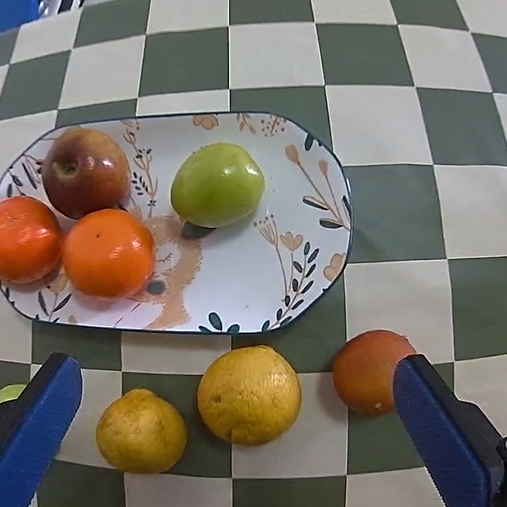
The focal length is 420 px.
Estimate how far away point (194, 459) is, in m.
0.261
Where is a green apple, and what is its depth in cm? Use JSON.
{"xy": [217, 187], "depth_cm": 25.3}
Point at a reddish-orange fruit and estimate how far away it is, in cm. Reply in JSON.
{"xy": [21, 236], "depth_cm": 25.7}
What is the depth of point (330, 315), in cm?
27.7
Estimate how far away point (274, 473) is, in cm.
25.3
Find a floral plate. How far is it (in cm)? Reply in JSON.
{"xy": [247, 276], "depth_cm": 28.1}
